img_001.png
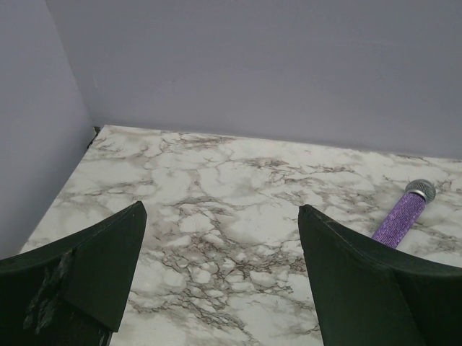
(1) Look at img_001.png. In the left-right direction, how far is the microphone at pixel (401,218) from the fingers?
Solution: Right: 11.7 inches
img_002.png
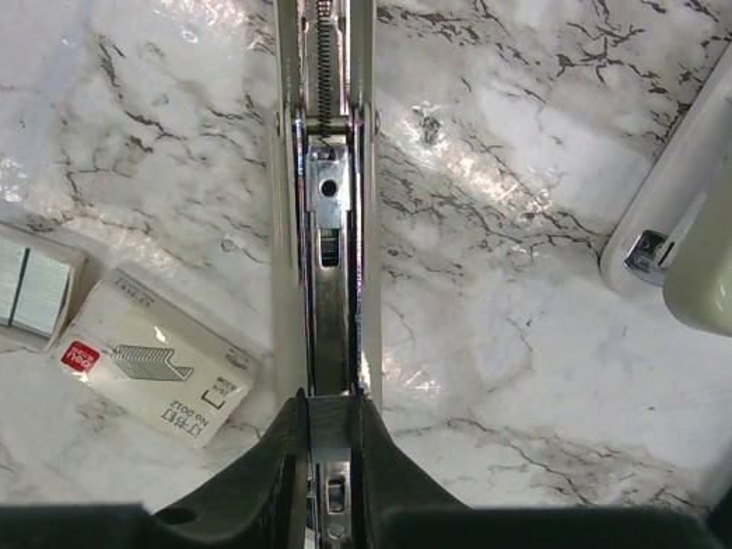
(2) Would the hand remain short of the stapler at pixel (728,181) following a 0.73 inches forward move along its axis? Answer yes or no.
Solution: Yes
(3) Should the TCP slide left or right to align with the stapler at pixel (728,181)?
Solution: Right
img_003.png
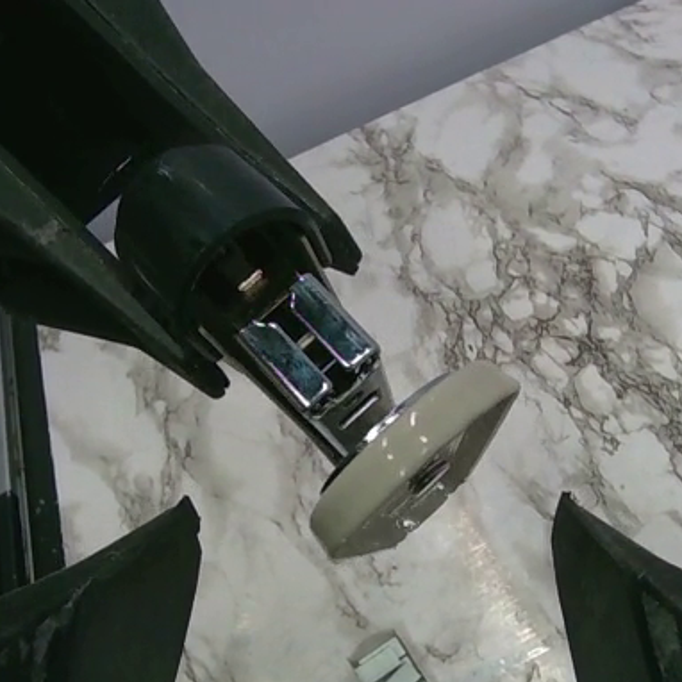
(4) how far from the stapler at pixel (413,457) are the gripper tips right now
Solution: Roughly 2.2 inches
